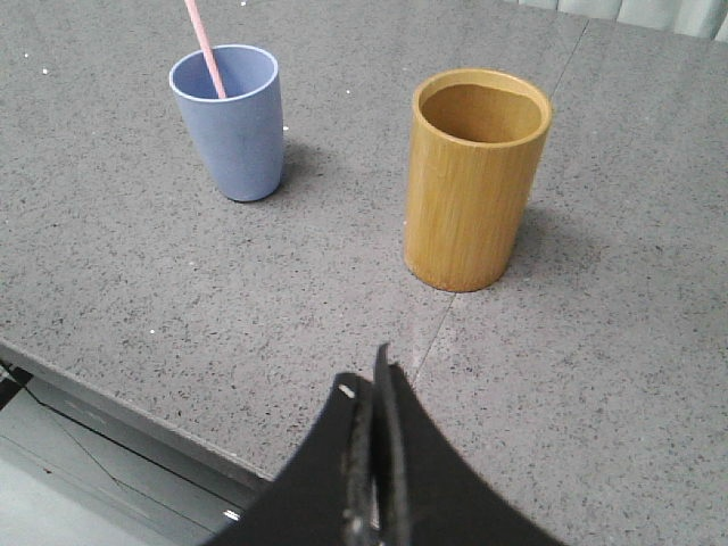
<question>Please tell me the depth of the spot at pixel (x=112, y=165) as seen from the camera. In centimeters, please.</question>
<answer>Around 50.8 centimeters.</answer>
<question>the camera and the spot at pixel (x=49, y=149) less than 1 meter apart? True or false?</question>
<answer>True.</answer>
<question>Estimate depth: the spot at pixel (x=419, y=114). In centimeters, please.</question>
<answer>Somewhere near 32.5 centimeters.</answer>
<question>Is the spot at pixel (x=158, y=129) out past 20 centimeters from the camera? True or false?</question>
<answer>True.</answer>
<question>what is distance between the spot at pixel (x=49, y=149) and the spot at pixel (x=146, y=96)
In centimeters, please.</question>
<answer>About 11.1 centimeters apart.</answer>
